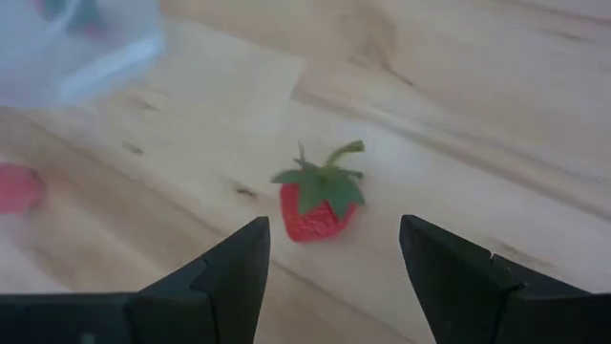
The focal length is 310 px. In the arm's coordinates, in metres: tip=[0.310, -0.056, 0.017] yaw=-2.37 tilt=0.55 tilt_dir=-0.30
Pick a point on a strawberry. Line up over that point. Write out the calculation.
Strawberry: at (321, 197)
Spot straight below the gripper: (344, 225)
Error right in the image ≈ -0.007 m
Error up in the image ≈ 0.011 m
Image right, in the arm's axes = (cos(yaw), sin(yaw)) = (cos(-2.37), sin(-2.37)) = (-0.717, -0.697)
Image up, in the arm's axes = (-sin(yaw), cos(yaw)) = (0.697, -0.717)
Move = error right × image right + error up × image up = -0.007 × (-0.717, -0.697) + 0.011 × (0.697, -0.717) = (0.013, -0.003) m
Target = tip + move = (0.310, -0.056) + (0.013, -0.003) = (0.323, -0.059) m
Length of the move = √(0.013² + (-0.003)²) = 0.013 m
Already lined up (within 0.02 m)? 0.013 < 0.02, so yes
